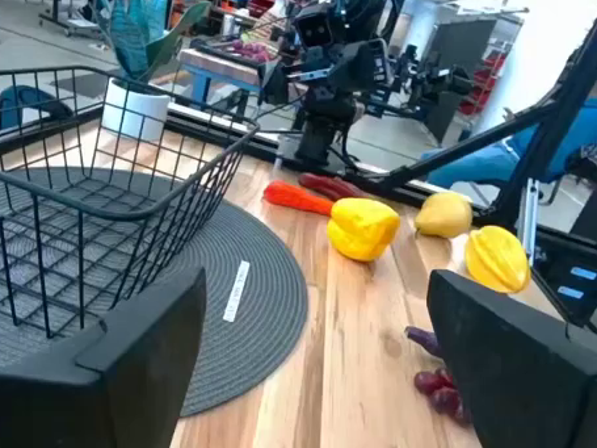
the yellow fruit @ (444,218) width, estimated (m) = 0.079
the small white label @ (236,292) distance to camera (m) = 0.390
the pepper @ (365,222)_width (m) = 0.079
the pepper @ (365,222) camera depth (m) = 0.490
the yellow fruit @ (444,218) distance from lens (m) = 0.628
